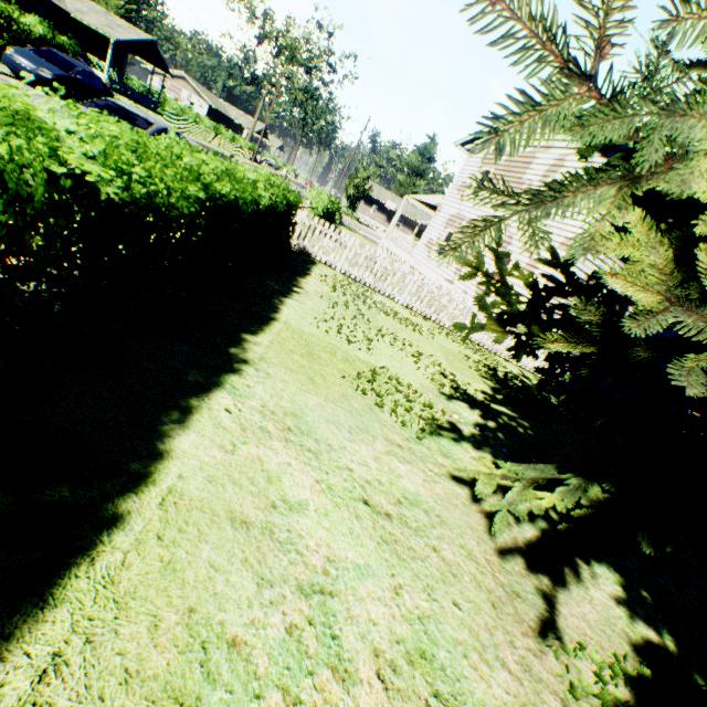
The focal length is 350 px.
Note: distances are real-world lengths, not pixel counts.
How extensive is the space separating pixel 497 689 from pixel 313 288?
310 inches

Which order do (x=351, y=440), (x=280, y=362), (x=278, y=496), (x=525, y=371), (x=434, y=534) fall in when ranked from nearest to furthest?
1. (x=278, y=496)
2. (x=434, y=534)
3. (x=351, y=440)
4. (x=280, y=362)
5. (x=525, y=371)

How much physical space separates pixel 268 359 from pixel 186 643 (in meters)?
3.28

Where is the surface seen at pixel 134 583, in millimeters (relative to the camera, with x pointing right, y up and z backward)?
(-1204, -1265, -1941)

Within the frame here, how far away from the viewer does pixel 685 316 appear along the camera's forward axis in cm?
222

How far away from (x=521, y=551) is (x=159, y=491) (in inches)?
145

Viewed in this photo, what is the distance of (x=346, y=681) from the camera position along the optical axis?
2.03 meters

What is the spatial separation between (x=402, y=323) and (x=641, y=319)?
26.6 feet

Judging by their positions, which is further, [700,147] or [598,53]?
[700,147]

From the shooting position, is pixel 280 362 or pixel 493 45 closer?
pixel 493 45

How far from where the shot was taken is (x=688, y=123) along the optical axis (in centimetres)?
187

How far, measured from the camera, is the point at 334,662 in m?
2.08

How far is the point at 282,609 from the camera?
2193mm

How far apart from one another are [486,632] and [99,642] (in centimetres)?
262

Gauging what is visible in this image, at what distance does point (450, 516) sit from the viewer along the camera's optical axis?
3.78 metres

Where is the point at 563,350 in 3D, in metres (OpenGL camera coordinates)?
(1.65, 0.02, -2.77)

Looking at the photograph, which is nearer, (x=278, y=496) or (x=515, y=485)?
(x=278, y=496)

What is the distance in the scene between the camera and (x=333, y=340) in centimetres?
652

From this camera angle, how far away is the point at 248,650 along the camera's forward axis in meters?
1.93

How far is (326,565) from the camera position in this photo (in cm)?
259

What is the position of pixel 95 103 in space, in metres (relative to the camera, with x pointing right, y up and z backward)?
(-6.22, 6.03, -8.52)

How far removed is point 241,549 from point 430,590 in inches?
61.5

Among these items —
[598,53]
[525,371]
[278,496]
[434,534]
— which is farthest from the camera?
[525,371]
